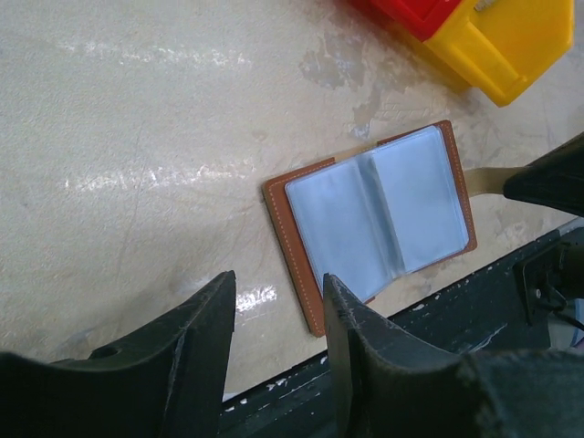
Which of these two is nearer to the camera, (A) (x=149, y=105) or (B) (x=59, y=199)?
(B) (x=59, y=199)

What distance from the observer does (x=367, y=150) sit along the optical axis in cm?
26.0

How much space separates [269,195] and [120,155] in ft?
0.265

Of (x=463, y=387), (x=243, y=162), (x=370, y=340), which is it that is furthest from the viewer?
(x=243, y=162)

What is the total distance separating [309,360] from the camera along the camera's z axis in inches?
8.88

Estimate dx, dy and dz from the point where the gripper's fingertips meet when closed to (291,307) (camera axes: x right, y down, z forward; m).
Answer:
(0.004, 0.028, 0.071)

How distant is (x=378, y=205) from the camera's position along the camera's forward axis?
248 millimetres

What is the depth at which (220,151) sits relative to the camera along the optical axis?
0.197 m

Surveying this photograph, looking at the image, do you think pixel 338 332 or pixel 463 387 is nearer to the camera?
pixel 463 387

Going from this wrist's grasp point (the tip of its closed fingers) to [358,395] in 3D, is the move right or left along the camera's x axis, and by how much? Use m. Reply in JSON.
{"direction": "right", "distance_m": 0.020}

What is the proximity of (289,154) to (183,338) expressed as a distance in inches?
6.25

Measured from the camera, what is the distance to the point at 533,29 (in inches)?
12.29

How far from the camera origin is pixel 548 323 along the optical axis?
406 mm

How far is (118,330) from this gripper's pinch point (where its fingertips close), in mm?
82

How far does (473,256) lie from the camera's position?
1.104 feet

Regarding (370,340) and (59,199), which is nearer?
(370,340)

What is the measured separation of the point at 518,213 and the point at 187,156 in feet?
1.210

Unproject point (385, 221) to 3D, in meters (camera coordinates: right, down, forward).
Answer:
(0.062, -0.001, 0.252)

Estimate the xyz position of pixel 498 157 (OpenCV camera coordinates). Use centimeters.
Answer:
(21.2, -6.8, 37.2)

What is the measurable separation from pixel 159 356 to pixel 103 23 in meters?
0.168

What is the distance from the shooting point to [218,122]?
0.197m

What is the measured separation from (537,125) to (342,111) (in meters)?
0.317

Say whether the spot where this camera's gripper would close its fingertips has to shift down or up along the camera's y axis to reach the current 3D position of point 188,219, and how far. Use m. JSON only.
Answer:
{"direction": "up", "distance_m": 0.026}

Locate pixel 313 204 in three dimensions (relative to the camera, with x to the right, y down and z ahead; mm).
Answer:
(10, -11, 220)

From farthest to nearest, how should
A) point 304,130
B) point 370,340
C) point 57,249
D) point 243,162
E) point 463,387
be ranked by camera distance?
point 304,130
point 243,162
point 57,249
point 370,340
point 463,387

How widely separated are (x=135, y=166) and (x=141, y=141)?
0.50 inches

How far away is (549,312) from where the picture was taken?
0.402 metres
